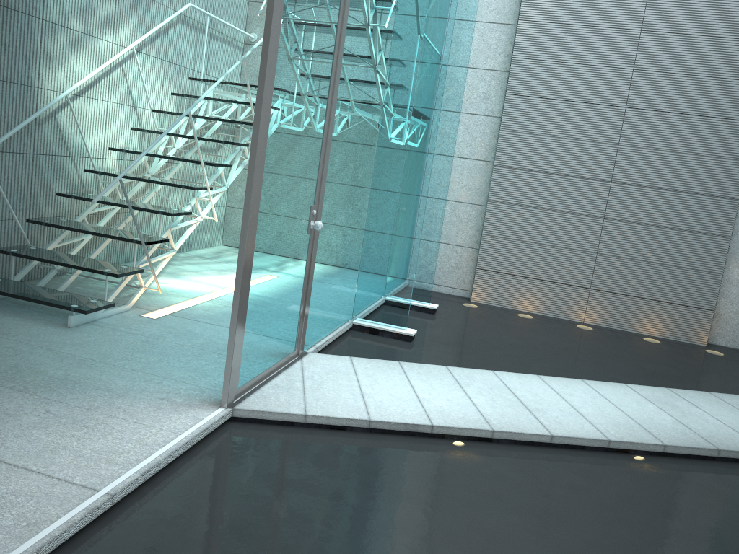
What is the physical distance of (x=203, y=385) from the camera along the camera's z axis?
2784mm

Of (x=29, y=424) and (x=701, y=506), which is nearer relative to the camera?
(x=29, y=424)

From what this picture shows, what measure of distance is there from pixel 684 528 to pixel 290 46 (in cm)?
233

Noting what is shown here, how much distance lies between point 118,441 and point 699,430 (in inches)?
104

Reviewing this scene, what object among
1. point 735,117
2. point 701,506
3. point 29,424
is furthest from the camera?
point 735,117

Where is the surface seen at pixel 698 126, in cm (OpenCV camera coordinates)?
(267, -104, 519)

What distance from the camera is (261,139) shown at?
245 cm

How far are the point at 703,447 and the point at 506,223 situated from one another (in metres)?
3.00

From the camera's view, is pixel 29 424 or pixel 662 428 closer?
pixel 29 424

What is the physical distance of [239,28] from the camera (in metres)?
6.16

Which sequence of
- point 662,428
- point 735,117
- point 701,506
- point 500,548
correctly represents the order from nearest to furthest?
point 500,548 < point 701,506 < point 662,428 < point 735,117

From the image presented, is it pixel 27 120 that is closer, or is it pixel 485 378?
pixel 485 378

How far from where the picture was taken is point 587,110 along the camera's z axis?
5.40 meters

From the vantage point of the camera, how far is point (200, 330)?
11.7 feet

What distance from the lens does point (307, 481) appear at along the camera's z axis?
2.21 metres

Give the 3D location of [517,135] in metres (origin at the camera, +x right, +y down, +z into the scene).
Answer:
(1.29, -1.03, 5.56)

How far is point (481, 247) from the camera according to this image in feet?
18.8

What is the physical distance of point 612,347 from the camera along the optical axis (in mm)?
4845

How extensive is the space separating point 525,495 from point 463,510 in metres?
0.30

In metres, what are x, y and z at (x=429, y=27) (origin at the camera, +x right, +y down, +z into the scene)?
(0.37, -1.41, 3.98)

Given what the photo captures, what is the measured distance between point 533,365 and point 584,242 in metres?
1.86

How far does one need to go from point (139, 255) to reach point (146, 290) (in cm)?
104

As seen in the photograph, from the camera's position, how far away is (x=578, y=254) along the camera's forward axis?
218 inches
